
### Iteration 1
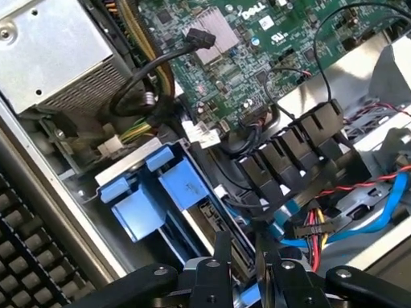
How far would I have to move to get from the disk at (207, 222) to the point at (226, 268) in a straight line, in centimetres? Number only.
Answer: 9.8
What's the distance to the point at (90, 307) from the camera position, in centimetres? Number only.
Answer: 8.4
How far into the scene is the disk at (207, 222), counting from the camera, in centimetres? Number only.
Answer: 20.3

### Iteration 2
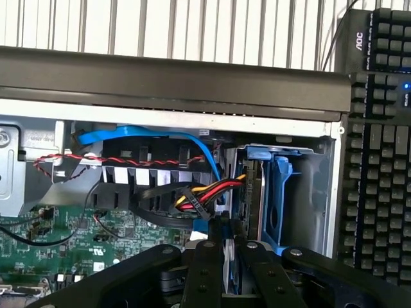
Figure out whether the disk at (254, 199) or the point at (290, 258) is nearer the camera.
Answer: point at (290, 258)
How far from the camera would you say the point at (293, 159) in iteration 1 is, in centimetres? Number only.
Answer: 26.7
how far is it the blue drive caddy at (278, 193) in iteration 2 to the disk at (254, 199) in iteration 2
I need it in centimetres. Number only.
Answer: 3.7
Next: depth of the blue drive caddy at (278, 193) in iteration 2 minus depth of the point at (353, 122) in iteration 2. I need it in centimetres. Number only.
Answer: -10.1
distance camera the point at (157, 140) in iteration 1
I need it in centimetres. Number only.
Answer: 19.3
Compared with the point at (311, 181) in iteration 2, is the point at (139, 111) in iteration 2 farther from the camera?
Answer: Nope.
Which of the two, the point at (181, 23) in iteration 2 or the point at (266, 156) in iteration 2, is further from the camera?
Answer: point at (181, 23) in iteration 2
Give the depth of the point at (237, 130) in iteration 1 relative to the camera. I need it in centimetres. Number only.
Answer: 33.7
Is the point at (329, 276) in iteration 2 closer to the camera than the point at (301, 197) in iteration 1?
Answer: Yep.
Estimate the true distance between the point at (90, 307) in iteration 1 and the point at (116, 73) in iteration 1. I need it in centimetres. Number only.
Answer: 16.3
